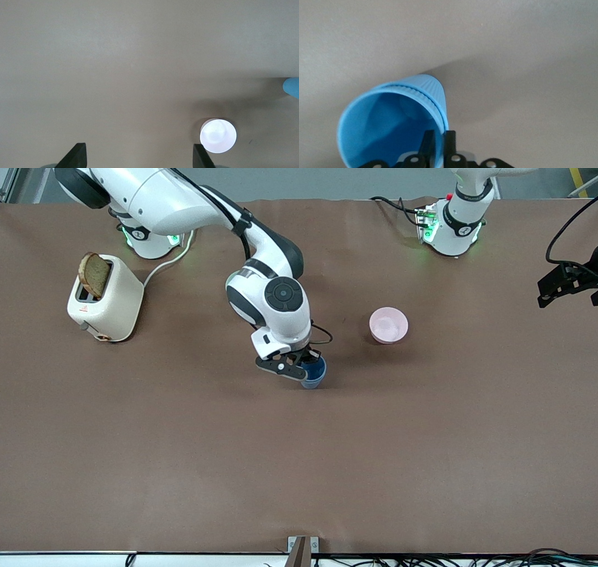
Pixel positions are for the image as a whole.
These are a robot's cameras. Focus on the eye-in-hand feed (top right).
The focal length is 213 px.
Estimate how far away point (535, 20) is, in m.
0.259
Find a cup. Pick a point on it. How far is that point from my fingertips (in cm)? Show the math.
Where the fingertips would meet: at (439, 141), depth ≈ 16.4 cm
Cup: at (387, 130), depth ≈ 21.3 cm
Ahead = object depth - fingertip depth = 21.3 - 16.4 = 4.9 cm
Right of the fingertips ≈ -5.6 cm
Down from the fingertips ≈ 0.7 cm
Distance = √(ahead² + right² + down²) = √(4.9² + (-5.6)² + 0.7²) = 7.5 cm
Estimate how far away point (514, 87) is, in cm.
27.3
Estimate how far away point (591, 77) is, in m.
0.268
